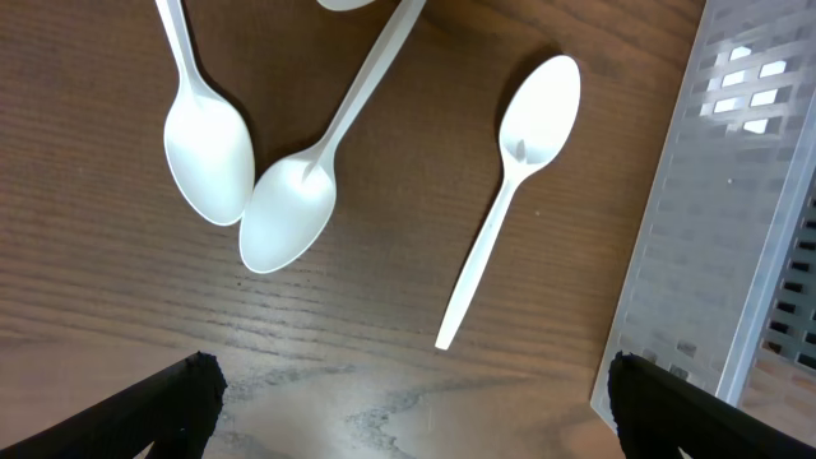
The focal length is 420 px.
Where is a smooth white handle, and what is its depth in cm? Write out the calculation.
Position in the image: (486, 241)
Edge pixels: (440, 349), (509, 181)
Size in pixels = sqrt((509 - 440)^2 + (349 - 181)^2) = 182 px
Real size ≈ 10.2 cm
Distance from the camera = focal length * real size / size in pixels = 420 * 10.2 / 182 = 23.5 cm
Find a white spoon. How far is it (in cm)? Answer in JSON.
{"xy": [542, 110], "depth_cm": 21.8}
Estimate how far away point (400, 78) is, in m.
0.210
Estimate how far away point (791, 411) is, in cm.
30.2
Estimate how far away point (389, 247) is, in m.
0.222
